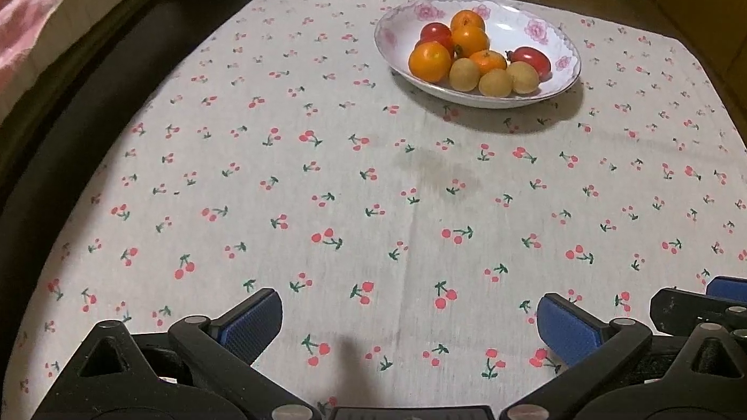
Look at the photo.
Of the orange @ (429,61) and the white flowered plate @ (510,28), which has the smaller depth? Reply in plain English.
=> Between the orange @ (429,61) and the white flowered plate @ (510,28), the lens is nearest to the orange.
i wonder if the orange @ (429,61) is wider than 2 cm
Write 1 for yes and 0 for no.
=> 1
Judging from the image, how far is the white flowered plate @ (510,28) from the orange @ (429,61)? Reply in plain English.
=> The segment joining the white flowered plate @ (510,28) and the orange @ (429,61) has a length of 143 mm.
